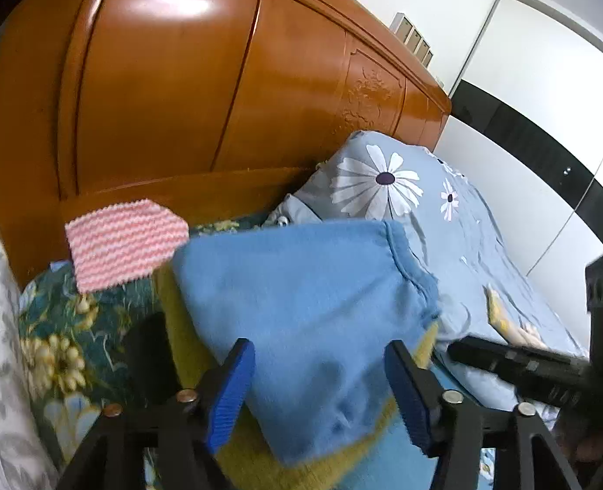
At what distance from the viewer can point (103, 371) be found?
243 millimetres

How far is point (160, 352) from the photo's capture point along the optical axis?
0.684 feet

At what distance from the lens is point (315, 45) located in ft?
1.433

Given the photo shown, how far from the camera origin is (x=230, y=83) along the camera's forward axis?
0.373 metres

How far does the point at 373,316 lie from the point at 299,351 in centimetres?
6.8

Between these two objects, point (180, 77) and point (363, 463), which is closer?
point (363, 463)

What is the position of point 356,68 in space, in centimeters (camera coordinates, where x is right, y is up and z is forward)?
(13.0, 44.9, 55.7)

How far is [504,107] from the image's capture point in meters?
1.153

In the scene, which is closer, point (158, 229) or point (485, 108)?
point (158, 229)

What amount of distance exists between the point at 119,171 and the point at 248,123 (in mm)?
243

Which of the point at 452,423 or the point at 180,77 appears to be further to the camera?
the point at 180,77

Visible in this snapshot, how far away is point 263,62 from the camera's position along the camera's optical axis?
15.19 inches

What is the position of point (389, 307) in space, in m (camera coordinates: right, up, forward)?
(0.068, -0.047, 0.194)

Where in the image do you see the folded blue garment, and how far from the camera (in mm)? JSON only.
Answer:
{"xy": [312, 314], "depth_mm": 166}

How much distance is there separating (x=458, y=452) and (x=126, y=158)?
0.464 meters

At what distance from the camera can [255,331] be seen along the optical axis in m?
0.143

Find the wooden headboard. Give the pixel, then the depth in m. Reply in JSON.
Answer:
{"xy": [208, 96], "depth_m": 0.363}

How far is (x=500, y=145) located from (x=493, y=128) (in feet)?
0.386

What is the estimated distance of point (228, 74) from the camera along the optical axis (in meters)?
0.359
